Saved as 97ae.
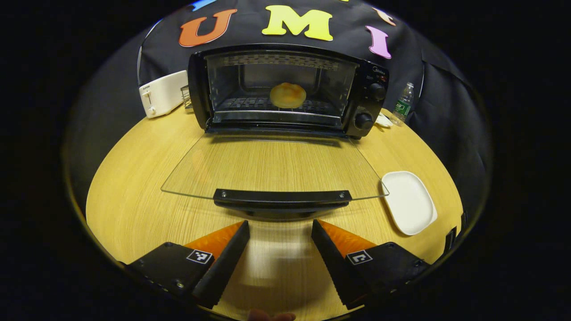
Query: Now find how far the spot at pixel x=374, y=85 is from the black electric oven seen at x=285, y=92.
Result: about 14.5 centimetres
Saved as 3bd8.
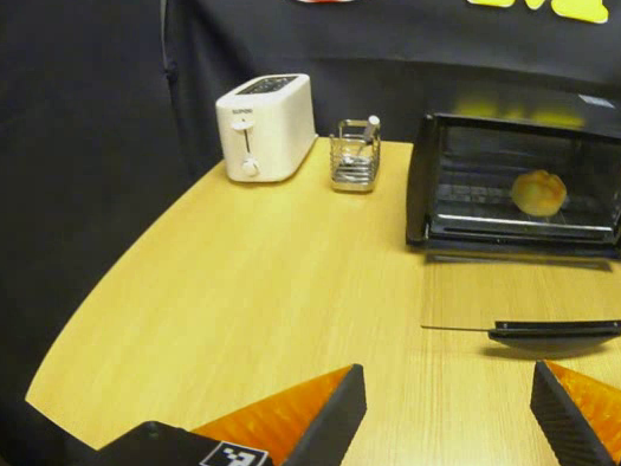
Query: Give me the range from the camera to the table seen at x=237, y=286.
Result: about 41.0 centimetres
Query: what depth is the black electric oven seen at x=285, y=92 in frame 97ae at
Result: about 20.7 centimetres
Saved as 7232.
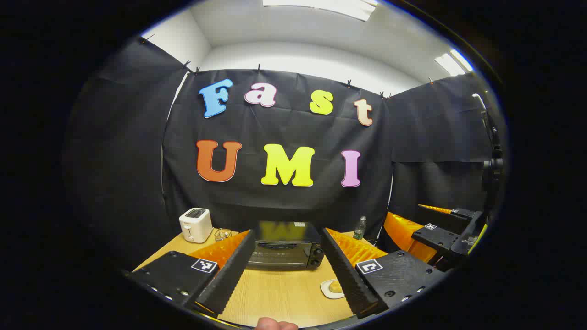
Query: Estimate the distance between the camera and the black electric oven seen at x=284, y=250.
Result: about 40.2 centimetres
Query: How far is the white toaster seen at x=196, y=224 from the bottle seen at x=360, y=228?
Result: about 75.5 centimetres
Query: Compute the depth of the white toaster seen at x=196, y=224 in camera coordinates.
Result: about 48.8 centimetres
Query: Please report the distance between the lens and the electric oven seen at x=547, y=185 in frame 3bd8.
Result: about 36.4 centimetres
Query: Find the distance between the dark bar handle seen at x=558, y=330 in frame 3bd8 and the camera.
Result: about 26.5 centimetres
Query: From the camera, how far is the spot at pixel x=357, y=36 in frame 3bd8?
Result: about 67.3 centimetres
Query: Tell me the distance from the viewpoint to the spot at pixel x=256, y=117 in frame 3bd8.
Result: about 52.3 centimetres
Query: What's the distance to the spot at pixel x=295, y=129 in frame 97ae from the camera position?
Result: about 22.7 centimetres
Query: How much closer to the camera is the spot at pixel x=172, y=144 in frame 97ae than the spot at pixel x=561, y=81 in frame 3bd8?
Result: 37.3 centimetres
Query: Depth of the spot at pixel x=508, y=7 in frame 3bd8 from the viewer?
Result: about 55.2 centimetres
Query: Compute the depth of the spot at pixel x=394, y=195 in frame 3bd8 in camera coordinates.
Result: about 53.4 centimetres
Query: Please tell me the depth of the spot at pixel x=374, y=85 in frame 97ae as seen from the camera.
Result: about 15.1 centimetres
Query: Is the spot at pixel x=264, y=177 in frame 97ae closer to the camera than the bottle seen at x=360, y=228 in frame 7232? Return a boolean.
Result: true
